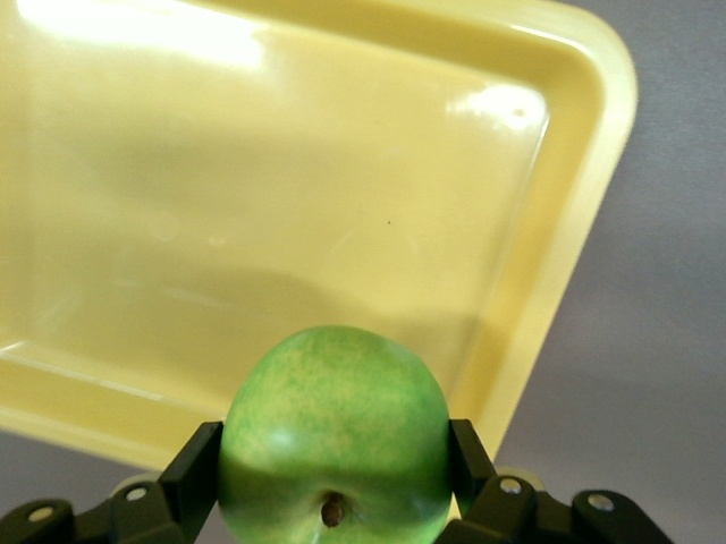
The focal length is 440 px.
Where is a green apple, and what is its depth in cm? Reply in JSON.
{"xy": [335, 435], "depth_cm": 12.7}
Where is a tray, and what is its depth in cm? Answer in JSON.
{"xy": [340, 181], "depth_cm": 21.1}
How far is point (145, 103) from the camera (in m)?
0.210
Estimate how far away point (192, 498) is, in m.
0.123
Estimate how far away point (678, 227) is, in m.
0.208
